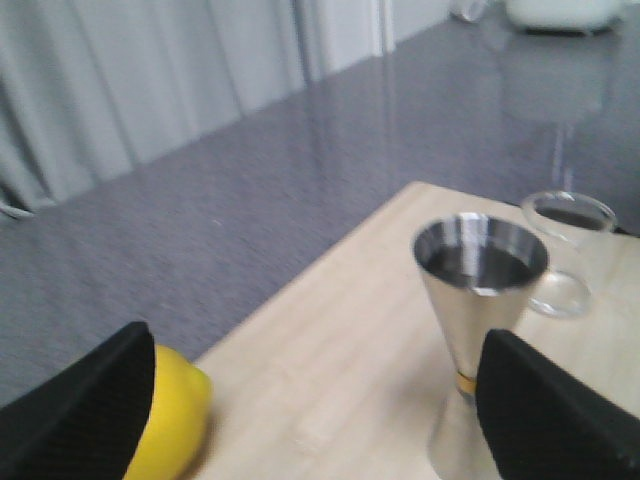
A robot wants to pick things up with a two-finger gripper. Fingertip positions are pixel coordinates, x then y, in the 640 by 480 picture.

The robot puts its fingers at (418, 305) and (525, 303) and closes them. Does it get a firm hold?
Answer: No

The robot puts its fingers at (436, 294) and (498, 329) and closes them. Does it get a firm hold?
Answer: No

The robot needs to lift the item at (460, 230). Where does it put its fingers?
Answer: [[383, 293], [570, 319]]

